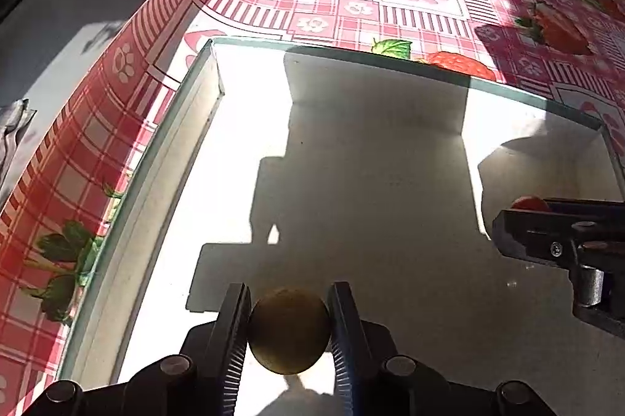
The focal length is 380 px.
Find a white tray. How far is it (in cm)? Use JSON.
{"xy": [187, 120], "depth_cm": 15.8}
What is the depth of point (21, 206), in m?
0.108
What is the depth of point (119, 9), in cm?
123.7
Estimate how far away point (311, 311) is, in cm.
10.8
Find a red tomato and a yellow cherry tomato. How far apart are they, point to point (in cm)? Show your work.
Red tomato: pixel (530, 202), depth ≈ 12.9 cm
Yellow cherry tomato: pixel (289, 333), depth ≈ 10.5 cm
Gap across the image ≈ 10.3 cm
Depth gap = 12.9 - 10.5 = 2.4 cm
Distance = sqrt(gap across the image^2 + depth gap^2) = sqrt(10.3^2 + 2.4^2) = 10.6 cm
